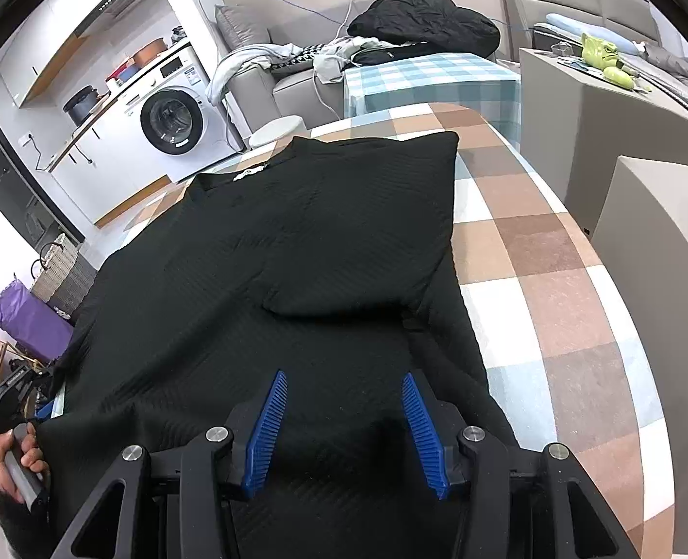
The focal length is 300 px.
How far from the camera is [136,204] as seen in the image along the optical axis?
2367mm

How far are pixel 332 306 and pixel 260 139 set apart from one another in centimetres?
153.7

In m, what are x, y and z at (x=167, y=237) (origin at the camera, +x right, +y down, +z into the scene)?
(-0.255, -0.066, 0.374)

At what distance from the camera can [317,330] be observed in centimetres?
21.0

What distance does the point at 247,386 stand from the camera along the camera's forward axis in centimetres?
19.5

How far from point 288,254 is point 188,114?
2179 mm

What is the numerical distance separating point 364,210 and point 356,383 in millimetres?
163

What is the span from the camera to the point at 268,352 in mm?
209

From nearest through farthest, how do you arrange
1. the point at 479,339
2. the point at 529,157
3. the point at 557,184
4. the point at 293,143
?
the point at 479,339 < the point at 293,143 < the point at 557,184 < the point at 529,157

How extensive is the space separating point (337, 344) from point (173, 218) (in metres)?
0.372

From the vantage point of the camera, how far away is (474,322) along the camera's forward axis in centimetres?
18.7

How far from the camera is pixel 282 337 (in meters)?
0.213

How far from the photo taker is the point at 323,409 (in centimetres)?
17.0

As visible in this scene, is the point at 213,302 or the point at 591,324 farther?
the point at 213,302

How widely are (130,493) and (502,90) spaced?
1.179 metres

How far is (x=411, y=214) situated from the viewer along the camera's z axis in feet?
0.820

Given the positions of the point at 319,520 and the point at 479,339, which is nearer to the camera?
the point at 319,520

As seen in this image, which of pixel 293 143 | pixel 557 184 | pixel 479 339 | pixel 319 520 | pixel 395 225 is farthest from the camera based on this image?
pixel 557 184

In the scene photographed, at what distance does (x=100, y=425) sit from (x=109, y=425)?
0.045 ft

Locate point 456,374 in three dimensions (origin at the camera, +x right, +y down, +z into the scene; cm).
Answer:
(6.3, 5.2, 15.2)

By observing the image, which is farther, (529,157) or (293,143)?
(529,157)

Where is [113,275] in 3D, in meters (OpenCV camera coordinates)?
(-0.370, -0.017, 0.372)

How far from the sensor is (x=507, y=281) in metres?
0.197
